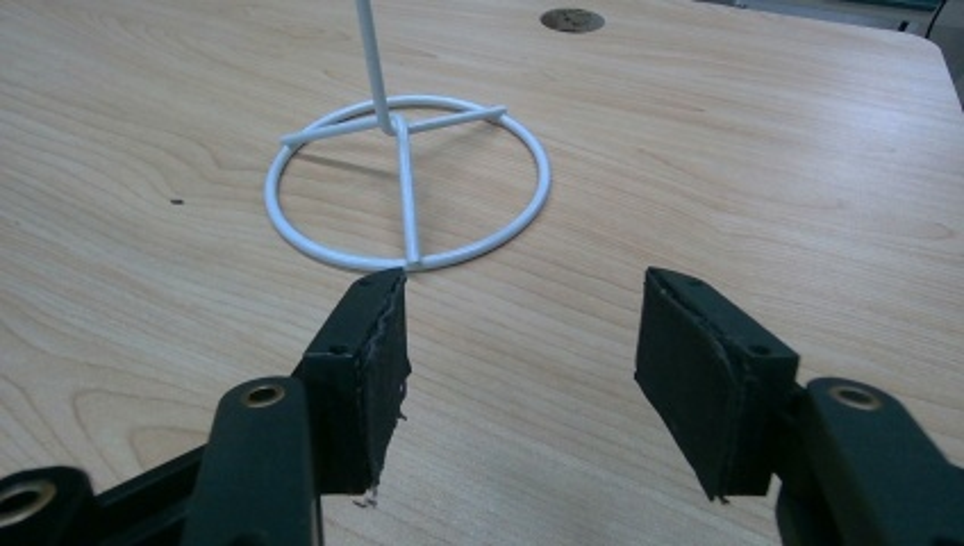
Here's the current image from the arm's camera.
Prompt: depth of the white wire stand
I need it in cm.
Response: 22 centimeters

